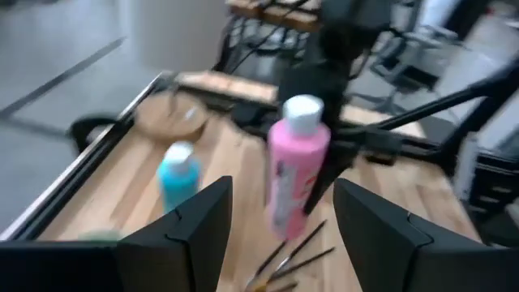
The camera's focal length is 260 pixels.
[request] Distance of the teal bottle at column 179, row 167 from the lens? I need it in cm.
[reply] 29.9 centimeters.
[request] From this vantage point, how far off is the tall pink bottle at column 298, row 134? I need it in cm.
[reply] 21.3 centimeters.
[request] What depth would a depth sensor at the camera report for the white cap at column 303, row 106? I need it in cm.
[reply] 21.1 centimeters.
